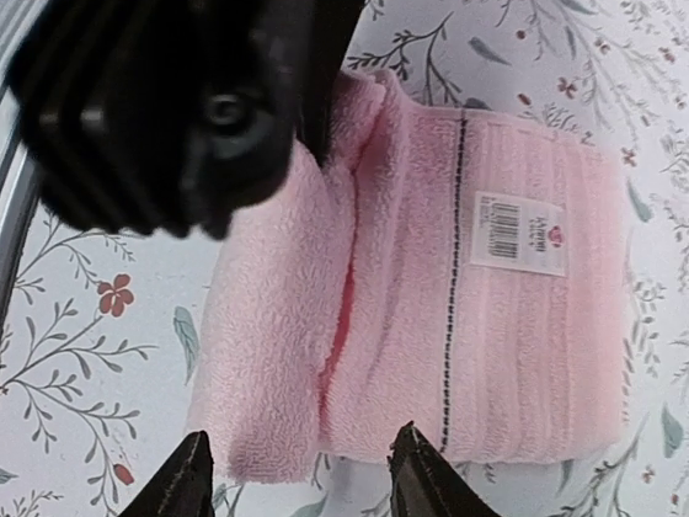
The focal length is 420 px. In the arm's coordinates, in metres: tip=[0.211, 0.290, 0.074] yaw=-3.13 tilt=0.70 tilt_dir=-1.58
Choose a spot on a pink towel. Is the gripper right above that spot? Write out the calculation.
Pink towel: pixel (353, 323)
Where the gripper would land: (301, 428)
Offset right in the picture ~ 0.019 m
Offset up in the picture ~ 0.034 m
Picture right, in the arm's axes = (cos(yaw), sin(yaw)) = (cos(-3.13), sin(-3.13)) = (-1.000, -0.012)
Picture up, in the arm's axes = (-sin(yaw), cos(yaw)) = (0.012, -1.000)
Move = offset right * picture right + offset up * picture up = 0.019 * (-1.000, -0.012) + 0.034 * (0.012, -1.000) = (-0.019, -0.034) m
Target = tip + move = (0.211, 0.290) + (-0.019, -0.034) = (0.192, 0.256) m
Length of the move = sqrt((-0.019)**2 + (-0.034)**2) = 0.039 m
Lined up (within 0.02 m)? 0.039 >= 0.02, so no
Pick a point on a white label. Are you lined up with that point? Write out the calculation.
White label: pixel (518, 232)
Where the gripper would land: (301, 428)
Offset right in the picture ~ 0.095 m
Offset up in the picture ~ 0.068 m
Picture right, in the arm's axes = (cos(yaw), sin(yaw)) = (cos(-3.13), sin(-3.13)) = (-1.000, -0.012)
Picture up, in the arm's axes = (-sin(yaw), cos(yaw)) = (0.012, -1.000)
Move = offset right * picture right + offset up * picture up = 0.095 * (-1.000, -0.012) + 0.068 * (0.012, -1.000) = (-0.094, -0.069) m
Target = tip + move = (0.211, 0.290) + (-0.094, -0.069) = (0.117, 0.221) m
Length of the move = sqrt((-0.094)**2 + (-0.069)**2) = 0.117 m
Lined up (within 0.02 m)? 0.117 >= 0.02, so no
